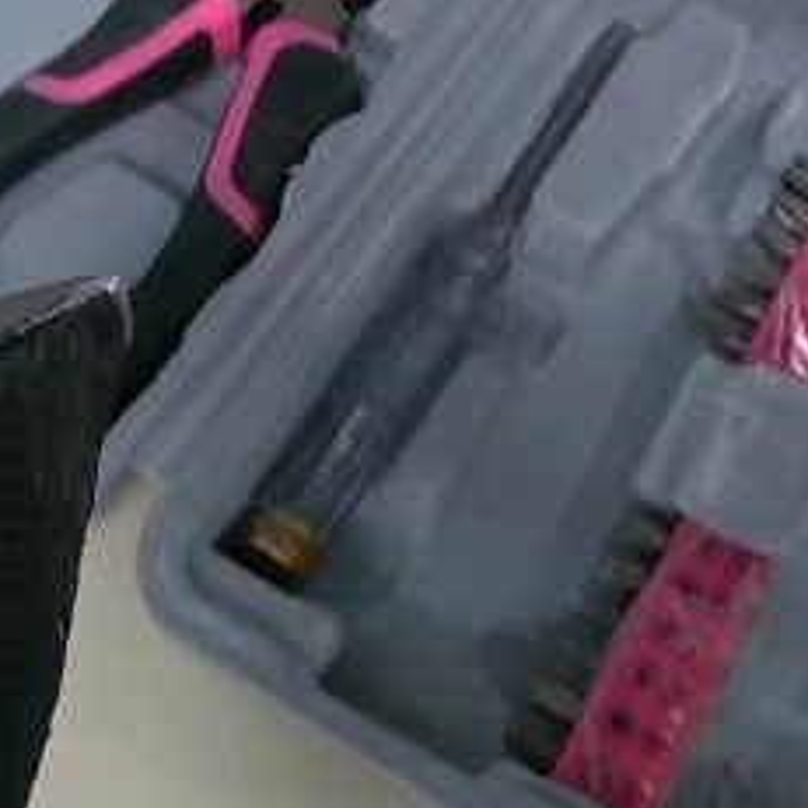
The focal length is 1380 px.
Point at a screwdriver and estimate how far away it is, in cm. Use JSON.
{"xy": [407, 358], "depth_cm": 23.2}
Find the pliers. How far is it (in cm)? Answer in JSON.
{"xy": [274, 8], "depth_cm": 26.4}
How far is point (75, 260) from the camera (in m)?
0.232
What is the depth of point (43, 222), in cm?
23.5
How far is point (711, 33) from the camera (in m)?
0.275
